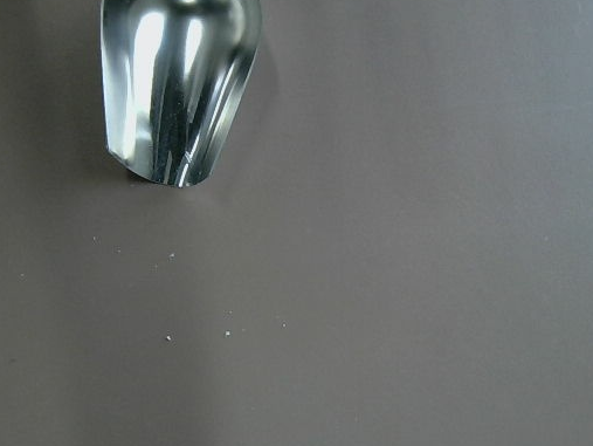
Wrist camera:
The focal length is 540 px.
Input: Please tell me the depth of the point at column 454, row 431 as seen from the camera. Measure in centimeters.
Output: ~35.4 centimeters
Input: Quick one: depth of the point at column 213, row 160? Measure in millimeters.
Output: ~352 millimeters
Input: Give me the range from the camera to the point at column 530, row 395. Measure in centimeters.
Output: ~35.3 centimeters
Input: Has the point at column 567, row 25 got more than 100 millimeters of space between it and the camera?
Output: yep
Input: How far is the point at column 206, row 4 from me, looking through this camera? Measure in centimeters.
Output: ~34.0 centimeters
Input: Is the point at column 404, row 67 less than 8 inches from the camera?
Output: nope
